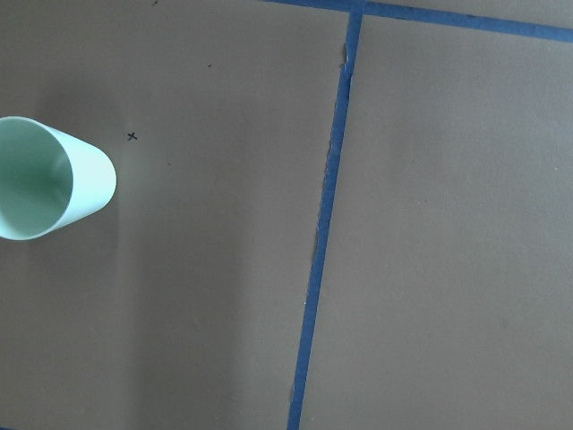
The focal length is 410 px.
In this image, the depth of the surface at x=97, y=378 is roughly 352 mm.
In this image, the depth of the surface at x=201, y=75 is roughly 329 mm.
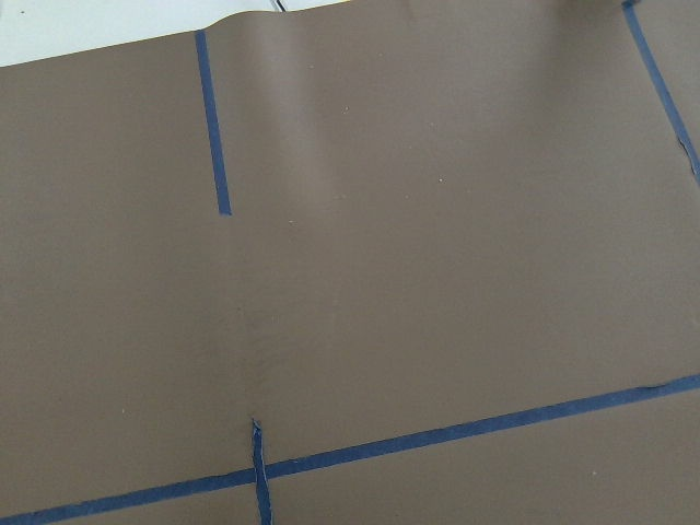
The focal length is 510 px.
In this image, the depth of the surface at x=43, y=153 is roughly 451 mm.
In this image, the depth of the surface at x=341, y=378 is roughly 387 mm.
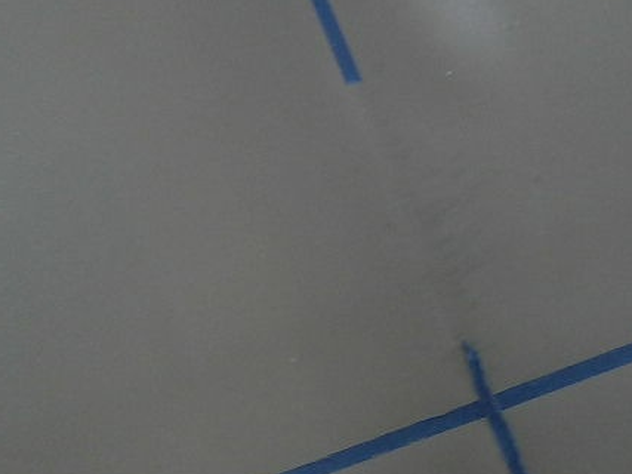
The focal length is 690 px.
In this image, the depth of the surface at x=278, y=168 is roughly 422 mm.
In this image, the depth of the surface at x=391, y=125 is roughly 413 mm.
